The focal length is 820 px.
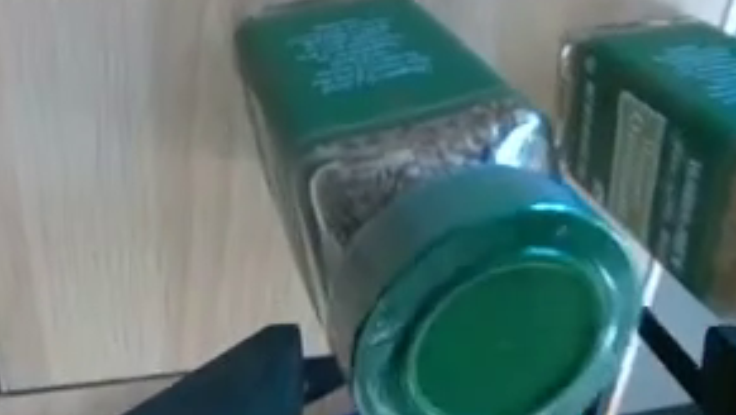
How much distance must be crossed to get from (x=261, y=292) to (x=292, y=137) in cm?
10.1

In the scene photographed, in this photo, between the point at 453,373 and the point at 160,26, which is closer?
the point at 453,373

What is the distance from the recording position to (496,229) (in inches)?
4.16

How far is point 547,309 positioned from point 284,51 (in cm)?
7.5

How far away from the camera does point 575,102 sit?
0.211 metres

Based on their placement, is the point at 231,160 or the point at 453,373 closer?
the point at 453,373

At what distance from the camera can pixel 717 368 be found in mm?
98

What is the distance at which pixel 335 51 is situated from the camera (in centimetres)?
15.3

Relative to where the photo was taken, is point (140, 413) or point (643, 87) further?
point (643, 87)

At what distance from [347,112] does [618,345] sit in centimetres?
5.6

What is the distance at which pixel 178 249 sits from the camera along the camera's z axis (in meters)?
0.214

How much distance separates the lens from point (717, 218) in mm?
159

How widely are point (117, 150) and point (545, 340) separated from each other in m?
0.120

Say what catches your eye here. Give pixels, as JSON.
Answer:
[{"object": "small clear green-capped spice jars", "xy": [466, 277]}]

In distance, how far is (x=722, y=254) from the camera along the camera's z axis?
0.159 m

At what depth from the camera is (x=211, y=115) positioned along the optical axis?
198 millimetres

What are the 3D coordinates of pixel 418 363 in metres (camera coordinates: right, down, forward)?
(0.007, 0.021, 0.112)

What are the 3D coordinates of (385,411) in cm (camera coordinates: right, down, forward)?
(0.3, 2.9, 11.5)
